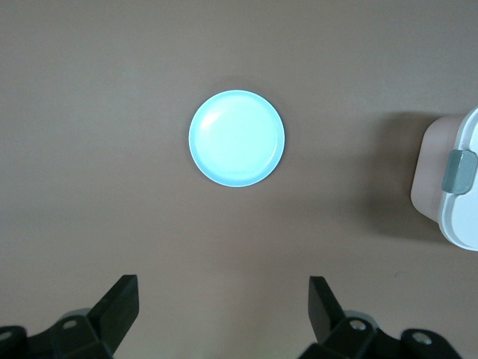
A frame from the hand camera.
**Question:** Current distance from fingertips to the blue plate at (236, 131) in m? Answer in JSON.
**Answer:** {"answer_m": 0.433}

